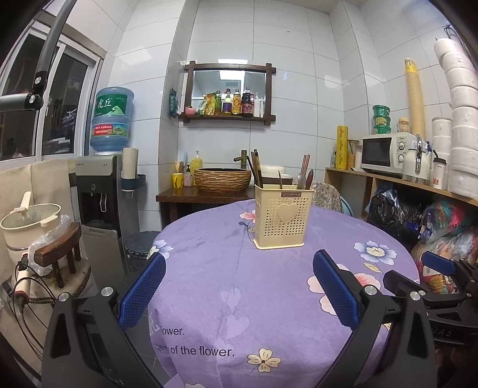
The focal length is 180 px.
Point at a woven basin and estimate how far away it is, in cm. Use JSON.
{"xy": [209, 179], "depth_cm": 106.8}
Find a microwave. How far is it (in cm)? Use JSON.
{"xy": [384, 151], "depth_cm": 84.9}
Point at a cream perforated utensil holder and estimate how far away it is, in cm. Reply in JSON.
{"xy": [283, 210], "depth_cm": 42.8}
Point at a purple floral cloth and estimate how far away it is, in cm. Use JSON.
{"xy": [238, 314], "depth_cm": 23.7}
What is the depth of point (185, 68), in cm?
122.4
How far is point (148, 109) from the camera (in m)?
0.958
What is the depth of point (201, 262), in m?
0.374
